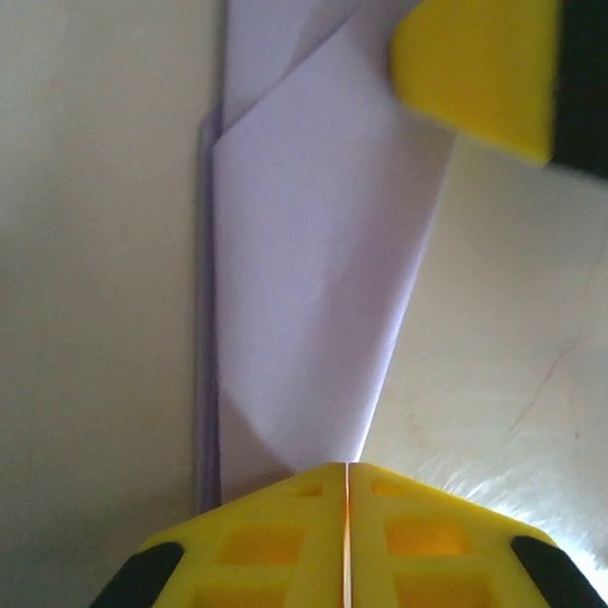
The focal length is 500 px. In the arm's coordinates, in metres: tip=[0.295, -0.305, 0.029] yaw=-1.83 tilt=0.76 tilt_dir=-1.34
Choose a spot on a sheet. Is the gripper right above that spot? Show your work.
Sheet: at (314, 253)
Spot straight below the gripper: (311, 468)
Error right in the image: about 0.001 m
Error up in the image: about 0.044 m
Image right, in the arm's axes = (cos(yaw), sin(yaw)) = (cos(-1.83), sin(-1.83)) = (-0.256, -0.967)
Image up, in the arm's axes = (-sin(yaw), cos(yaw)) = (0.967, -0.256)
Move = error right * image right + error up * image up = 0.001 * (-0.256, -0.967) + 0.044 * (0.967, -0.256) = (0.042, -0.012) m
Target = tip + move = (0.295, -0.305) + (0.042, -0.012) = (0.337, -0.317) m
Distance to move = sqrt(0.042^2 + (-0.012)^2) = 0.044 m
Lined up (within 0.02 m)? 0.044 >= 0.02, so no
